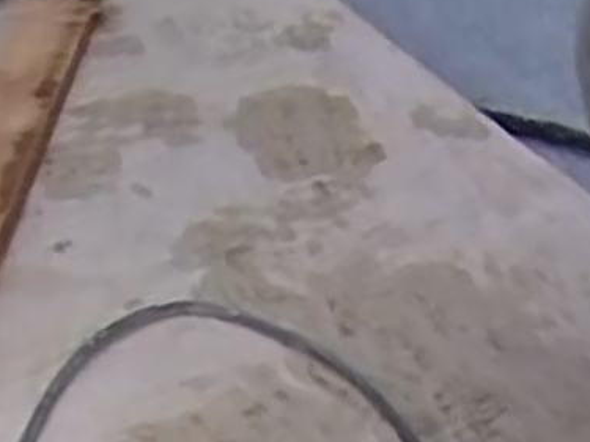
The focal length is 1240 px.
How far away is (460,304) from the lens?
0.71m

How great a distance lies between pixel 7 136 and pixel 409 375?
30.4 centimetres

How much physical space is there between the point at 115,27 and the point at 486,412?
45.1 cm

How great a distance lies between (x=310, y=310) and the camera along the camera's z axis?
705mm

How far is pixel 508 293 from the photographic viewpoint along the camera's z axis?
28.51 inches

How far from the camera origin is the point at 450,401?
0.65 m

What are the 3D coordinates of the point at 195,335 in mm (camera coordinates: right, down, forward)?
(-53, 62, 682)

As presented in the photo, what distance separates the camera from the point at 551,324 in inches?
28.00

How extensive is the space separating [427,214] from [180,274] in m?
0.16

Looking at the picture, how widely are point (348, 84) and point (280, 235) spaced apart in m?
0.18

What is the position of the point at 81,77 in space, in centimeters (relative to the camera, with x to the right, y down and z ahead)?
(-15.2, -10.2, 87.7)

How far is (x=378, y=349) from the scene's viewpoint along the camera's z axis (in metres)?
0.68

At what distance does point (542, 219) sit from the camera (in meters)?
0.77

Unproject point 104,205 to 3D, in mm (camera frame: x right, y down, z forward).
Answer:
(-118, -10, 774)

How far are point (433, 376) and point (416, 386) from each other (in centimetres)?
1.2

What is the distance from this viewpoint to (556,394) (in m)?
0.66

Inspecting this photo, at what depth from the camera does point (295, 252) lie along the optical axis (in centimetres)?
74.3

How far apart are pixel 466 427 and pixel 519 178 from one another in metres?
0.22
